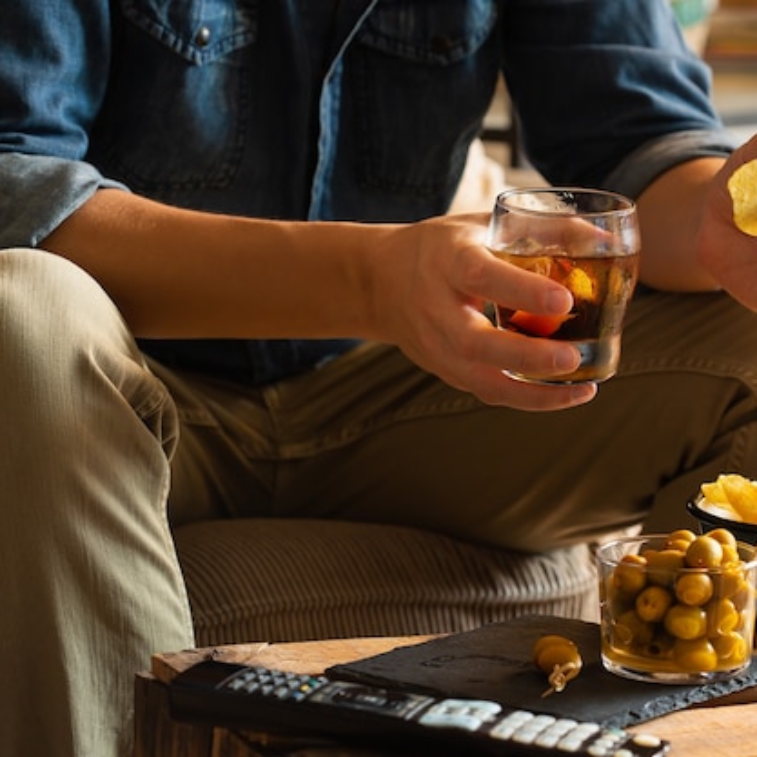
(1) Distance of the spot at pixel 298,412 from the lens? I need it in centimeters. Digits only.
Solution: 208.7
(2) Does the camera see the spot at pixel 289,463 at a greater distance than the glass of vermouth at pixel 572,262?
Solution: yes
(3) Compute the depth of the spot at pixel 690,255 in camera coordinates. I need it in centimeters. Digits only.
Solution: 199.0
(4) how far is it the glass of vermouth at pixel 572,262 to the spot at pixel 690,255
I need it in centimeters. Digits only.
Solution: 36.7
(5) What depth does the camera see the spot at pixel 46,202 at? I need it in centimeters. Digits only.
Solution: 188.8
